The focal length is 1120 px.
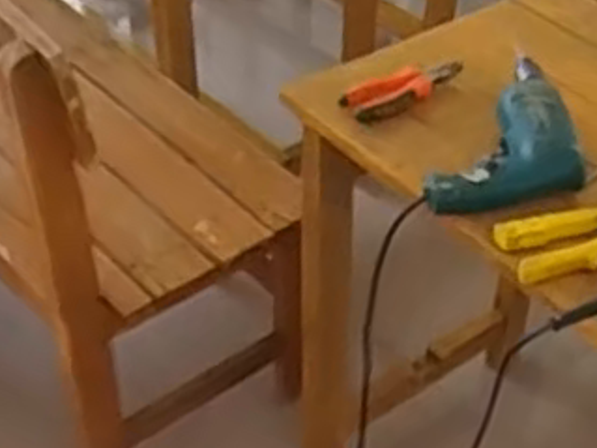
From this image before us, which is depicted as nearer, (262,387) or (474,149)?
(474,149)

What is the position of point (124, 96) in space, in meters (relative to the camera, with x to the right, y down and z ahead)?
(-0.271, -0.200, 1.790)

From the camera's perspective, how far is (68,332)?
1431 mm

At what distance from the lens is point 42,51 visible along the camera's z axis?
1.174m

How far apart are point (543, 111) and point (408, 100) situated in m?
0.173

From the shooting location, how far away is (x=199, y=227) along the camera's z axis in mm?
1557

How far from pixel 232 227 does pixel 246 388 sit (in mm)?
429

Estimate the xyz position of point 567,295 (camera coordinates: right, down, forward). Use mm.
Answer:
(261, 69, 1071)

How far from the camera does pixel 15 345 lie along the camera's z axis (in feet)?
6.335

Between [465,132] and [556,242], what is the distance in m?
0.234

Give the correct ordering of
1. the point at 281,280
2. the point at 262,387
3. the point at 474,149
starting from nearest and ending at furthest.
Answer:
the point at 474,149 < the point at 281,280 < the point at 262,387

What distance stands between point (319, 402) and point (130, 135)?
18.98 inches

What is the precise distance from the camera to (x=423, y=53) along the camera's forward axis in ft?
4.537

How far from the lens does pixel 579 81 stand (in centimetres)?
136.4

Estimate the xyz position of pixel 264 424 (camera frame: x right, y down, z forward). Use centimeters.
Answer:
(-5.4, 33.5, 190.8)

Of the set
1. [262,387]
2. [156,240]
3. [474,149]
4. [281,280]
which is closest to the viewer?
[474,149]

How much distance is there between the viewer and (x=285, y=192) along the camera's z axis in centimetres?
163.5

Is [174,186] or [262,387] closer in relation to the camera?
[174,186]

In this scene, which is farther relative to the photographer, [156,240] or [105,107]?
[105,107]

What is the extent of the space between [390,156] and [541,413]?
0.919 metres

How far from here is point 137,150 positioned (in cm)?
166.6

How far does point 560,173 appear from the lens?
112.6 cm

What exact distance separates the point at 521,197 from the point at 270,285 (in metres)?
0.652
